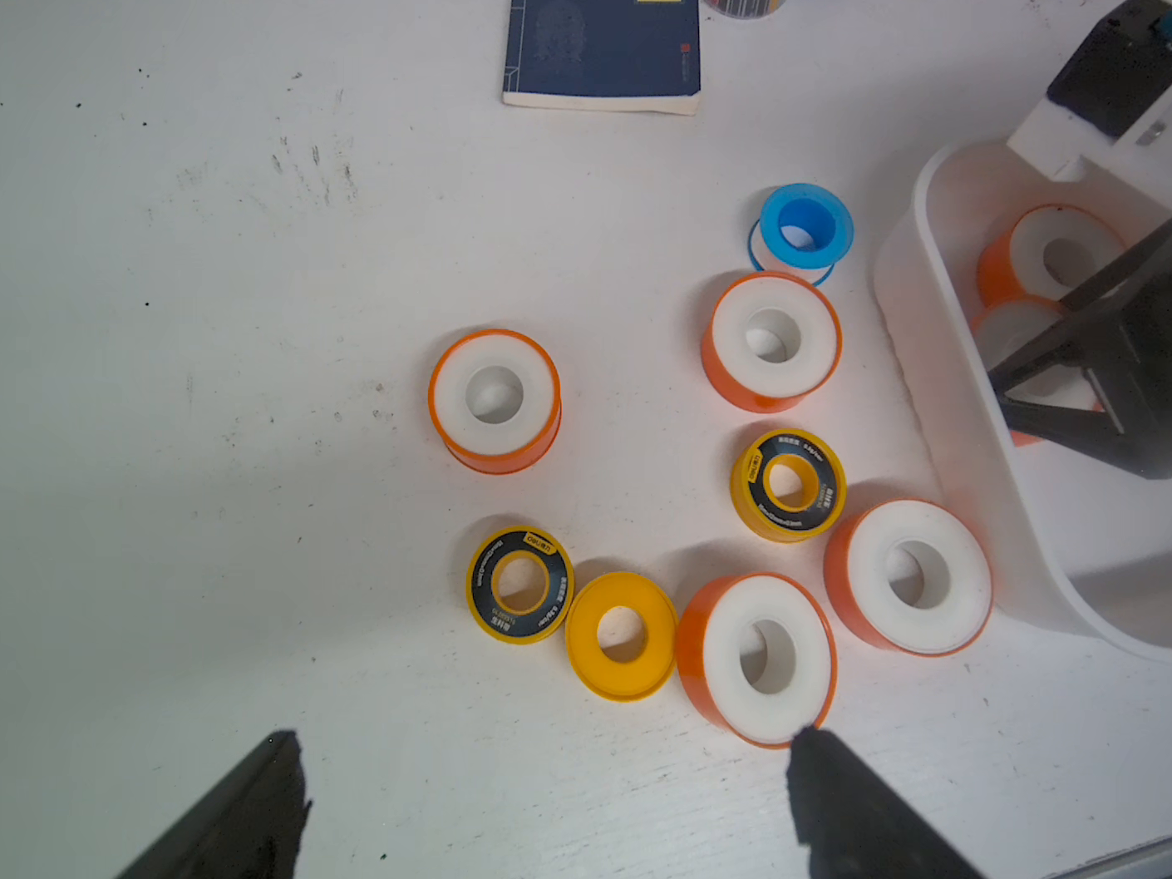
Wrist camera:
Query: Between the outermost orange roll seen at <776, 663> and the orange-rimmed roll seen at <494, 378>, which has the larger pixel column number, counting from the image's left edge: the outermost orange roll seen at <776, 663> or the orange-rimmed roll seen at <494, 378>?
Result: the outermost orange roll
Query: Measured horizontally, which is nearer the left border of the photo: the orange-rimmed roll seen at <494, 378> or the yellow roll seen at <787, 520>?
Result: the orange-rimmed roll
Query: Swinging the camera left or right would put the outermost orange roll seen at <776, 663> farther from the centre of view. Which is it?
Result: left
